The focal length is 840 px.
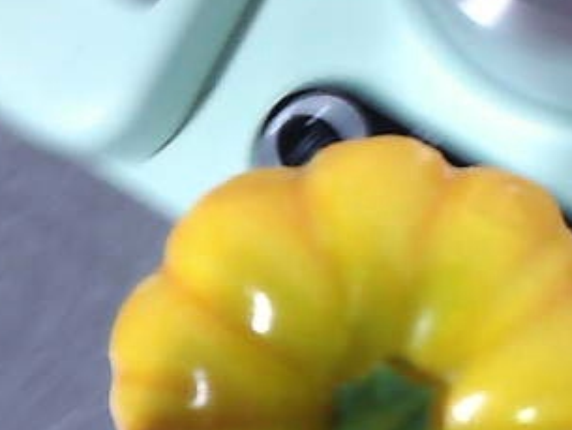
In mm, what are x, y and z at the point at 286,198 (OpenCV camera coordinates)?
(0, -2, 105)

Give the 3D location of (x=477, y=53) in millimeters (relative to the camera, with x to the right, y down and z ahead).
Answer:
(55, -47, 244)

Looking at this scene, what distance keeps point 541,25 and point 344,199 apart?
11.3 centimetres

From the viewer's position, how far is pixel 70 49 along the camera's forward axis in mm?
280

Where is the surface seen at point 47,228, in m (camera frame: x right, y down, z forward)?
(-0.101, 0.006, 0.378)

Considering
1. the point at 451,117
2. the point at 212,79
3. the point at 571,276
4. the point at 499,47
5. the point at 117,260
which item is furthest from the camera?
the point at 117,260

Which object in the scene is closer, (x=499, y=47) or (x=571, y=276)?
(x=571, y=276)

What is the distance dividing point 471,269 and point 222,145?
208 millimetres

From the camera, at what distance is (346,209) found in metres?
0.10

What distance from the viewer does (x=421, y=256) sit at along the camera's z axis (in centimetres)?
10.1

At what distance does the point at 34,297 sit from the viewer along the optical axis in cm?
37.6

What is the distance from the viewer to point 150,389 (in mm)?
99

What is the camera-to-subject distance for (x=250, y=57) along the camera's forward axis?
0.30m

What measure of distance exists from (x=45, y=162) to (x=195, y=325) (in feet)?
0.97

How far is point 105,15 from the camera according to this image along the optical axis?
0.28 metres

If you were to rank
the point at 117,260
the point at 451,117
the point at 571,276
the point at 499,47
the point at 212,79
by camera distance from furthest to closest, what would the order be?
the point at 117,260
the point at 212,79
the point at 451,117
the point at 499,47
the point at 571,276

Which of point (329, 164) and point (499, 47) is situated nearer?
point (329, 164)

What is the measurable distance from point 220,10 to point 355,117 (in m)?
0.06

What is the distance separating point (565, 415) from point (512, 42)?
133 millimetres

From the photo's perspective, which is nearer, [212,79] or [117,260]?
[212,79]

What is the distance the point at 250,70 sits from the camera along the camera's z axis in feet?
0.98

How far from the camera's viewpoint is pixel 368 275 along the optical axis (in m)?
0.10
